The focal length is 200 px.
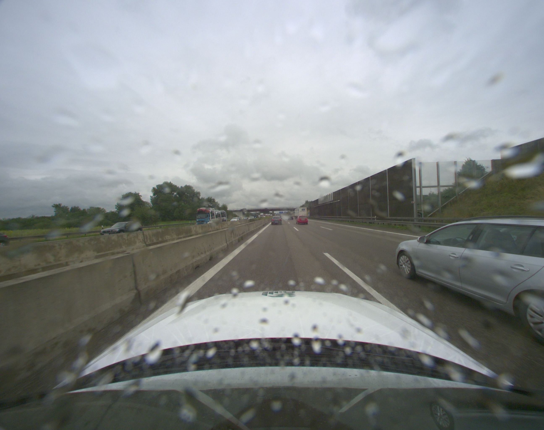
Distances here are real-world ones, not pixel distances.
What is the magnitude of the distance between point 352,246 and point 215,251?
6069mm

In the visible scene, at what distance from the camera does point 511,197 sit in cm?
1743

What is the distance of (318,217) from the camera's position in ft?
219

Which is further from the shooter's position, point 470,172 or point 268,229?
point 470,172

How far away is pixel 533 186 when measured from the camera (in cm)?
1663

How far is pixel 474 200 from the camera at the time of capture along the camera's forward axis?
2005 centimetres

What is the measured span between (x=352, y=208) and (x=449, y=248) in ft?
122

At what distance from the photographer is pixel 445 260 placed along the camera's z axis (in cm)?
364

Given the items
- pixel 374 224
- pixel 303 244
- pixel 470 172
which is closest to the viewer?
pixel 303 244

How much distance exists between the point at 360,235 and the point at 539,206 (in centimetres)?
1270

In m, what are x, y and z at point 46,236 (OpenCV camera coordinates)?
(-22.62, 2.22, 20.12)

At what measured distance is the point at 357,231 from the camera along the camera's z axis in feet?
57.2

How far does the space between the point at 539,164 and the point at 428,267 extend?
25.8m

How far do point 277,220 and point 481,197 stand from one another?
77.0ft

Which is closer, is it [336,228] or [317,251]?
[317,251]

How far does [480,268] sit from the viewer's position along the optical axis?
9.95 ft

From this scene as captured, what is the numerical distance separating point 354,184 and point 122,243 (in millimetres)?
36811

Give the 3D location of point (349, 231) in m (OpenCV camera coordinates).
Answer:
(6.59, 1.54, 18.21)

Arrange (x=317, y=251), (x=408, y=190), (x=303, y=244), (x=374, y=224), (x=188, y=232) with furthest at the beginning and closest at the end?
(x=374, y=224), (x=408, y=190), (x=188, y=232), (x=303, y=244), (x=317, y=251)

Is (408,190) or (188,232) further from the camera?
(408,190)

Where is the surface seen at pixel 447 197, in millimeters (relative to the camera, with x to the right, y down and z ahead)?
(19153, -1769, 22748)

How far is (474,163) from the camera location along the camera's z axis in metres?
28.4

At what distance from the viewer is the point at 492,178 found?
21.7m
